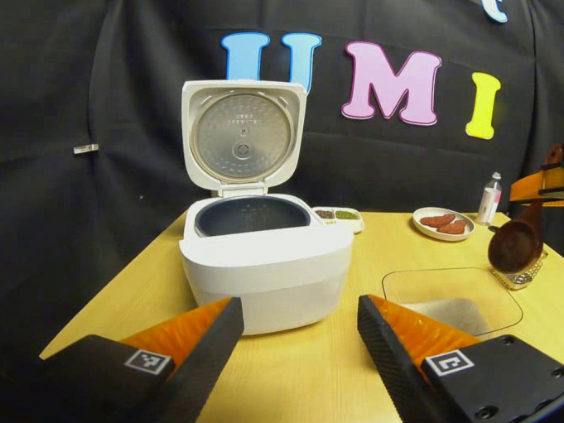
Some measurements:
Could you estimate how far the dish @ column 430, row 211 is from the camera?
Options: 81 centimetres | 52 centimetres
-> 81 centimetres
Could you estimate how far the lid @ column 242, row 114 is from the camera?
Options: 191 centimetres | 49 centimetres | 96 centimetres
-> 49 centimetres
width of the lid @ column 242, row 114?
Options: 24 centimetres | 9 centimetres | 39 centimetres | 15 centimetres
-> 24 centimetres
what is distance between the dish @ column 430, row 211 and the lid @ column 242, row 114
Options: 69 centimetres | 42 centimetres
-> 69 centimetres
